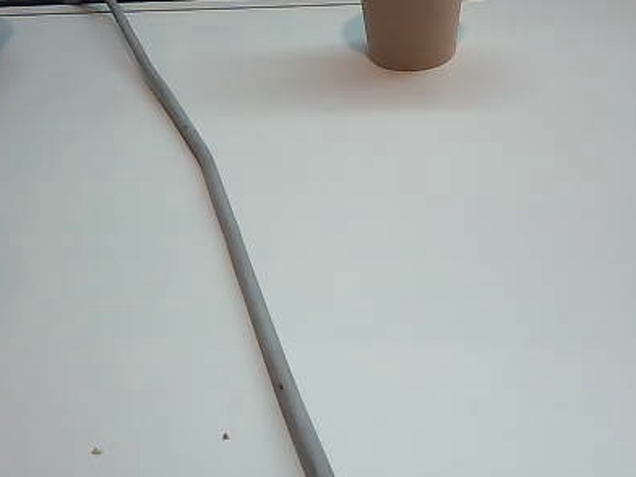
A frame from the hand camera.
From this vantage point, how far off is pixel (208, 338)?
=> Around 27.4cm.
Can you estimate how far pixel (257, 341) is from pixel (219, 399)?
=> Around 2.9cm.
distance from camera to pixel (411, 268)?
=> Around 29.1cm.
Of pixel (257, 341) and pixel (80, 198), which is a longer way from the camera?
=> Pixel (80, 198).
